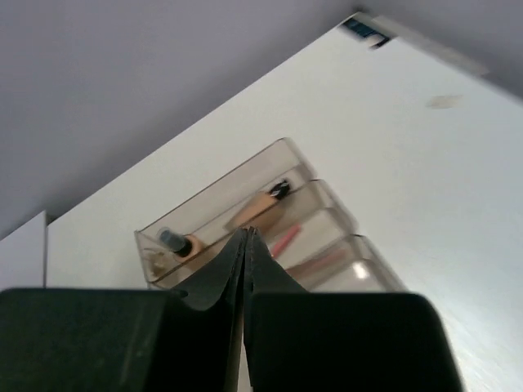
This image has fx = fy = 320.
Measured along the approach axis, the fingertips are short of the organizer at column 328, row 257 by 96 mm.
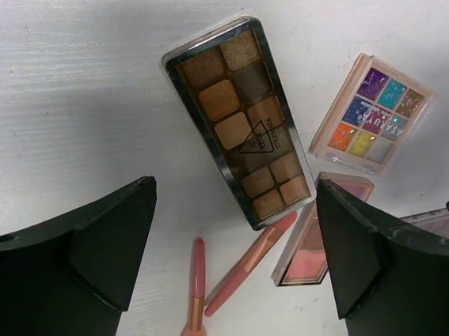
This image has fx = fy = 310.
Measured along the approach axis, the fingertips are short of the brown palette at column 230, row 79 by 51 mm.
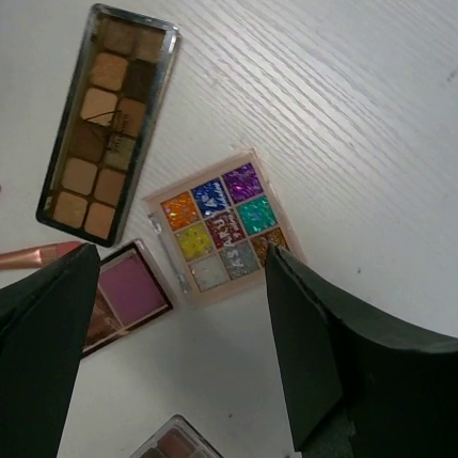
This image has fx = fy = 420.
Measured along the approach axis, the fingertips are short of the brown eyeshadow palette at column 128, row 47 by 135 mm.
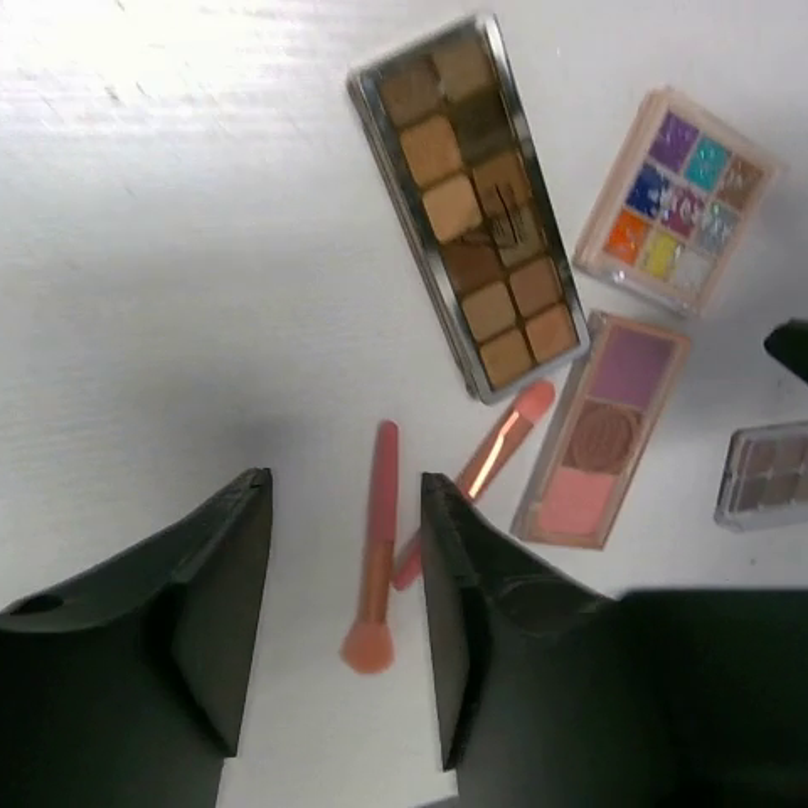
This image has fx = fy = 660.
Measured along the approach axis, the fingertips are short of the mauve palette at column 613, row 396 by 103 mm.
